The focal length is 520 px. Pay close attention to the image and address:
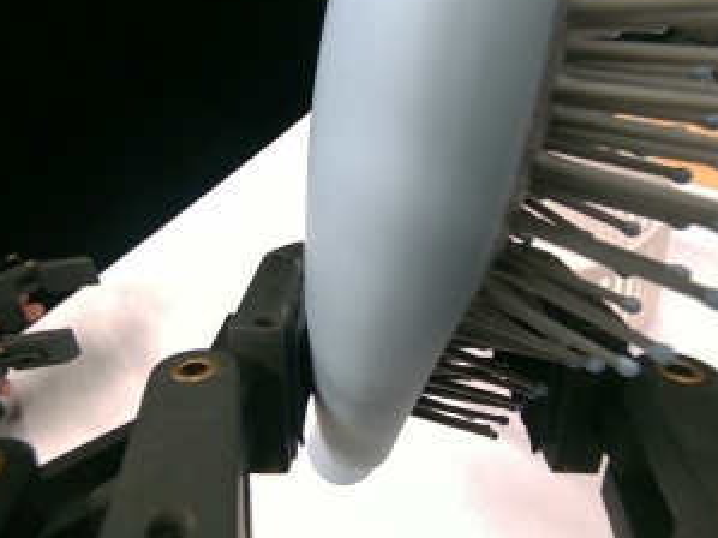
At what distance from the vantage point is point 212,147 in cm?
121.5

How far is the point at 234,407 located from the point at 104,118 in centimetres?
113.5

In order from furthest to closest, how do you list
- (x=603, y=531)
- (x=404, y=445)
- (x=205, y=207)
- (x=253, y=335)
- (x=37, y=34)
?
1. (x=37, y=34)
2. (x=205, y=207)
3. (x=404, y=445)
4. (x=603, y=531)
5. (x=253, y=335)

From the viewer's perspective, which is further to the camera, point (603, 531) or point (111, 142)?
point (111, 142)

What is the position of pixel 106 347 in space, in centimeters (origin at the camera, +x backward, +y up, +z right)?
(-45.4, -6.8, -21.9)

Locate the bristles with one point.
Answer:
[625,224]

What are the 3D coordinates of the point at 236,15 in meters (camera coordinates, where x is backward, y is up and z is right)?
(-1.134, 0.551, -0.266)

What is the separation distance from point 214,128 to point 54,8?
374 millimetres

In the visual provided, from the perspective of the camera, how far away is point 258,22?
1.171m

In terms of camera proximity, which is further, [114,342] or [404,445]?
[114,342]

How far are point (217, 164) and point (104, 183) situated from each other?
25.5cm

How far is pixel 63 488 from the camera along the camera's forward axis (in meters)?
0.062

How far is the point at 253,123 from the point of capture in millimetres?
1261

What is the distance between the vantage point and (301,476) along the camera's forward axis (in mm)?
309

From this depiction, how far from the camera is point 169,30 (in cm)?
105.3

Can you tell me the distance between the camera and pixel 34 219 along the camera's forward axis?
1.027m

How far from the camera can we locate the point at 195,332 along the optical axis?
1.402ft

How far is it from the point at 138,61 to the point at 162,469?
1.151 meters
